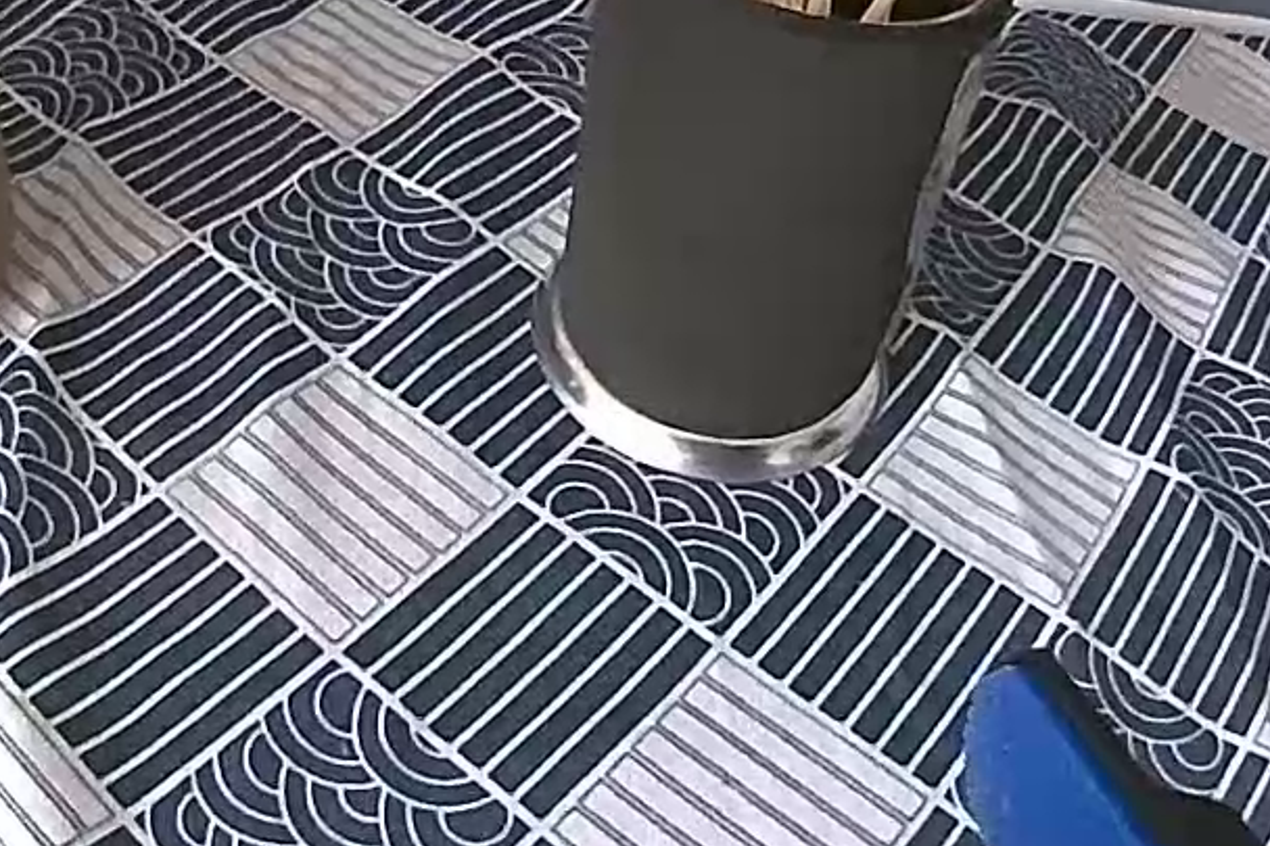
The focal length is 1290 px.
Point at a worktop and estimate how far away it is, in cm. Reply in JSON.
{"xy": [659, 826], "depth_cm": 30.9}
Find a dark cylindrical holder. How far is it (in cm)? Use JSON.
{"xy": [753, 178], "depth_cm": 30.8}
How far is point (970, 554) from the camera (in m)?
0.365
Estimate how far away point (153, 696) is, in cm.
33.1
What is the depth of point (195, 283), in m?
0.432
